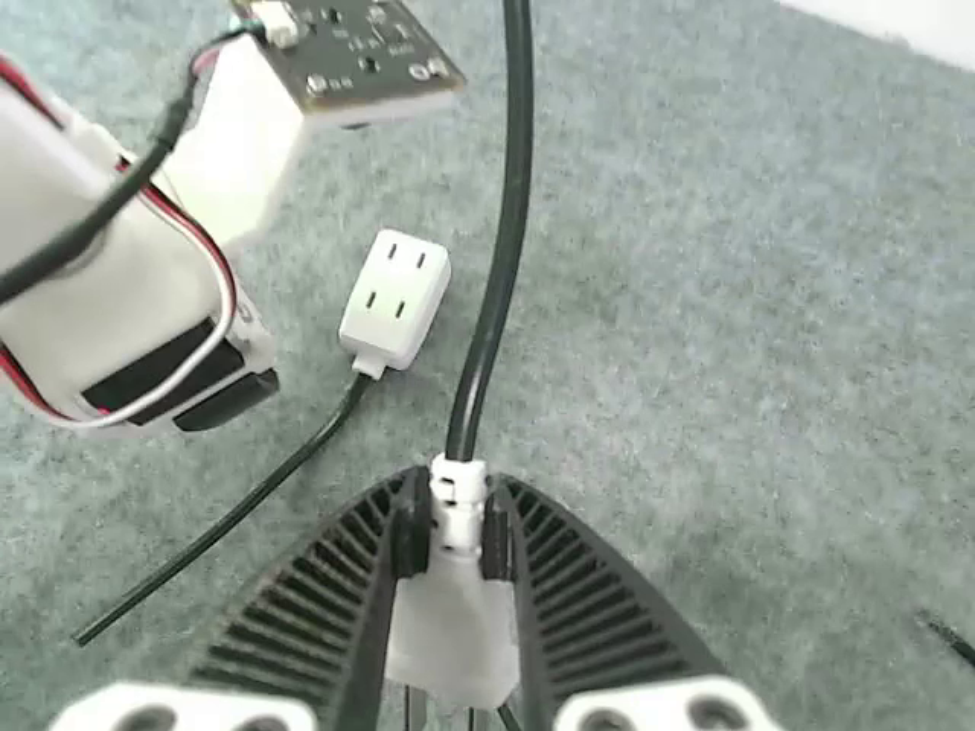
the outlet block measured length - 6 centimetres.
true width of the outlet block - 3 centimetres.
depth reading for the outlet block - 27 centimetres.
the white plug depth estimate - 13 centimetres.
